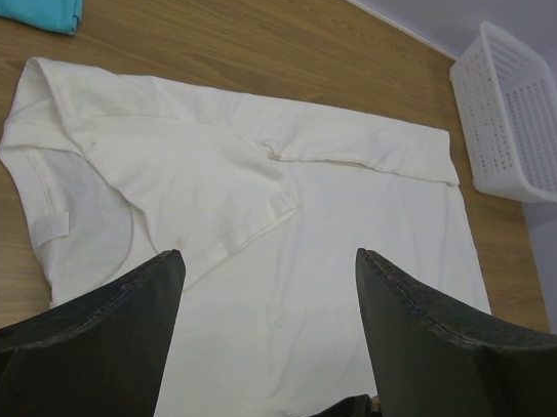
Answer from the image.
Question: Check: pixel <386, 77> nearer than 300 millimetres to camera?
Answer: nope

Question: I need to know if pixel <87, 252> is closer than 200 millimetres to the camera.
Answer: nope

Question: Between pixel <12, 256> and pixel <514, 211>, which is nearer the lens?
Answer: pixel <12, 256>

Question: From this vantage point, how far off is pixel <282, 8>? Roughly is fine. Write numbers in words.
Answer: six hundred two millimetres

Question: What's the z-distance of pixel <477, 233> from the camera? Roughly is fine. Write numbers in words.
Answer: seven hundred seven millimetres

Question: What distance separates pixel <87, 252> from pixel <514, 211>? Roughly is fine. Write numbers in words.
Answer: seven hundred eighty-eight millimetres

Question: Determine the distance from pixel <91, 215> to pixel <477, 233>. Roughly is fine. Write numbers in words.
Answer: six hundred twenty-eight millimetres

Question: Any idea how far pixel <386, 77> is from pixel <12, 256>? Roughly is fine. Write numbers in words.
Answer: six hundred nine millimetres

